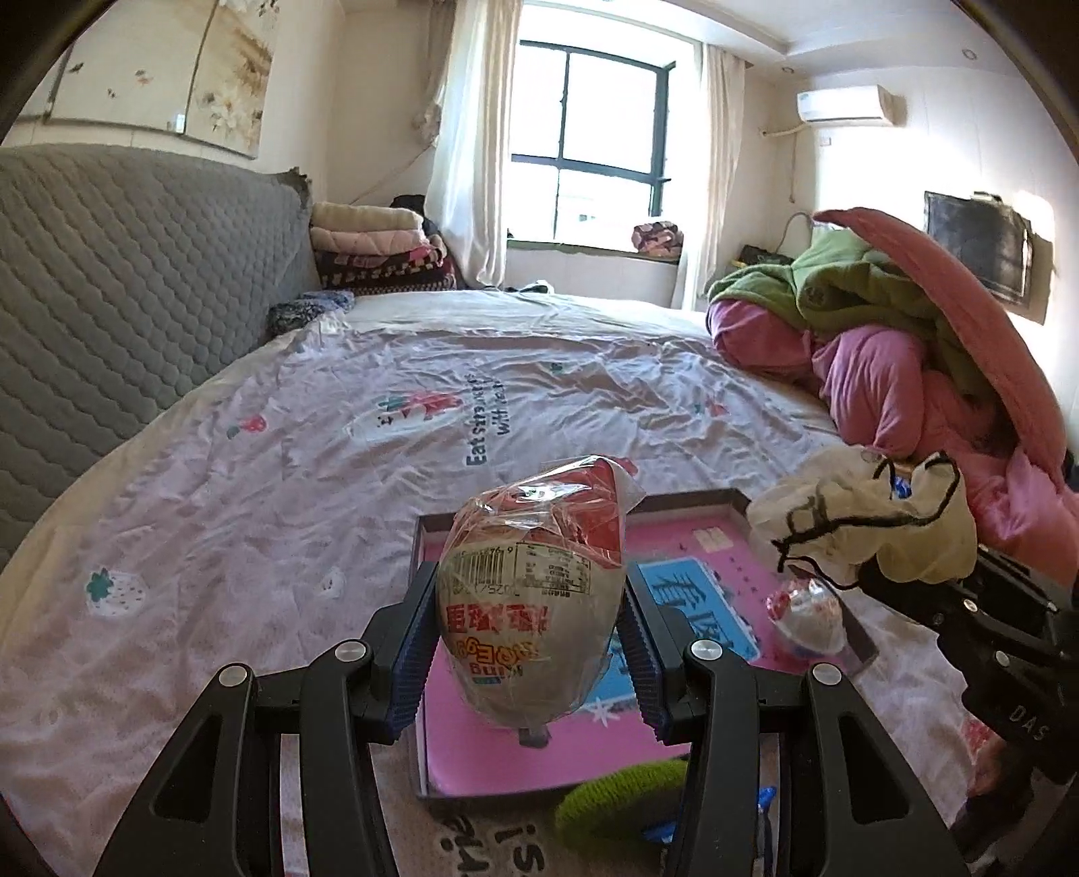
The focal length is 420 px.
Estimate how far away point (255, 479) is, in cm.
37.6
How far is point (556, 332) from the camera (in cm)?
103.2
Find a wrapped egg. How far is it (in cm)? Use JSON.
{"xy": [533, 601], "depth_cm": 8.8}
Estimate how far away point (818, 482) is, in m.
0.098
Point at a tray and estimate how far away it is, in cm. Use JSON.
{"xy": [495, 762], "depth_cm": 18.3}
